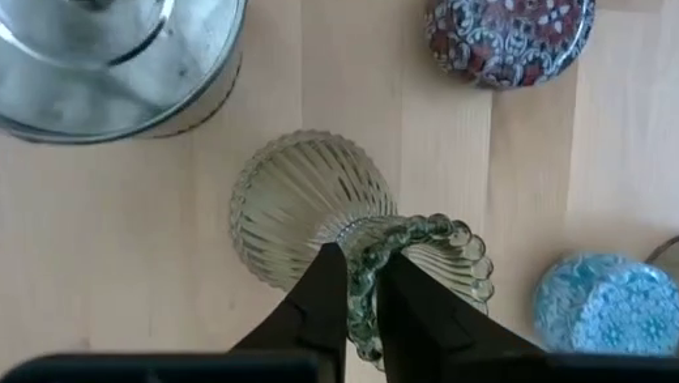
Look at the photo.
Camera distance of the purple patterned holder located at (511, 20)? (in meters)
0.162
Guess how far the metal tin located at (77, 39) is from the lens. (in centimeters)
9.0
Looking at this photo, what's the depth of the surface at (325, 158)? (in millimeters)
140
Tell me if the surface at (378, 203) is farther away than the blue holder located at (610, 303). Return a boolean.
false
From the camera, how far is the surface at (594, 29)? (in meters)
0.217
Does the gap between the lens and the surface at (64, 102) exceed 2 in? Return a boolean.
true
